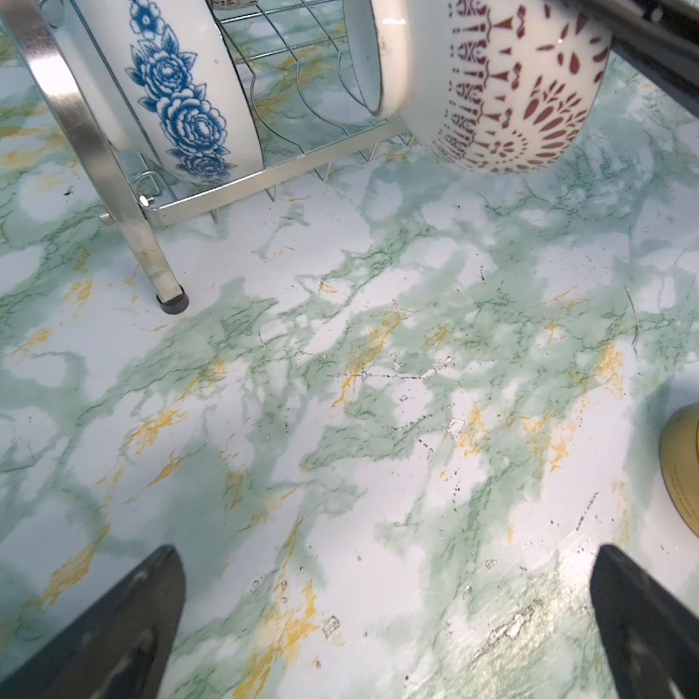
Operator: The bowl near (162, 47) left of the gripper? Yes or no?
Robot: Yes
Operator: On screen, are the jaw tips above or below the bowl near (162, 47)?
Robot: The jaw tips appear below the bowl near (162, 47) in the picture.
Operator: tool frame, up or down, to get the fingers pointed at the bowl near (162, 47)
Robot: Shift up.
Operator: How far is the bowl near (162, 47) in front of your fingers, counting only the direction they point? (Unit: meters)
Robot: It's 0.126 meters.
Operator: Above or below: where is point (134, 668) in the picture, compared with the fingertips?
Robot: In the picture, point (134, 668) is below the fingertips.
